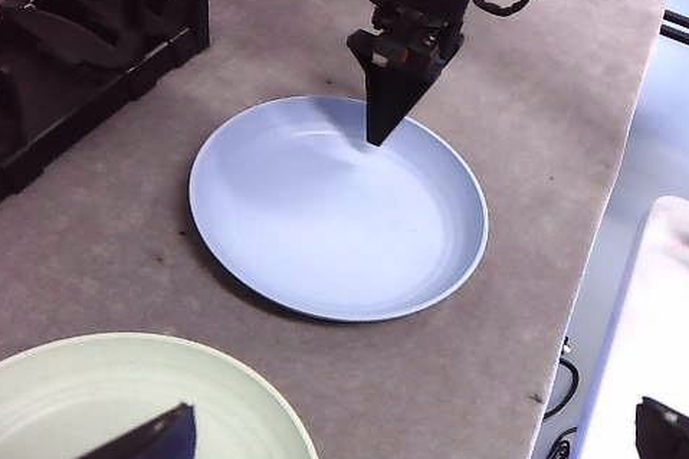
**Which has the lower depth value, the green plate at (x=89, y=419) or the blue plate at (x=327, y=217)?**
Closer: the green plate

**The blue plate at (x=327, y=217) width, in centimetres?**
I'd put it at 20.1 cm.

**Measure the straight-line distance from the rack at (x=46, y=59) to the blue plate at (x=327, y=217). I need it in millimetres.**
Around 230 mm, point to point.

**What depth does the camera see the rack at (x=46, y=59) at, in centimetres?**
The camera is 46.5 cm from the rack at (x=46, y=59).

